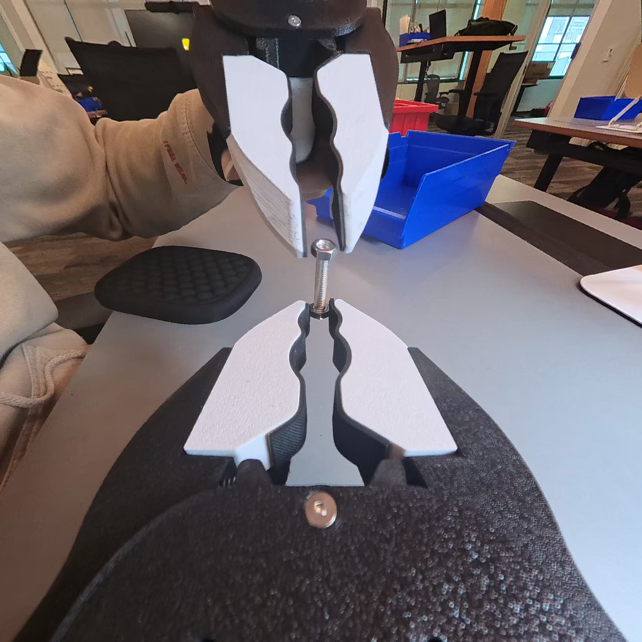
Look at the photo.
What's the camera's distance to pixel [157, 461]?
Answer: 0.06 meters.
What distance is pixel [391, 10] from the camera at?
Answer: 4.90 meters.
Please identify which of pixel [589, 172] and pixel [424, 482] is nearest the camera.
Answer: Pixel [424, 482].
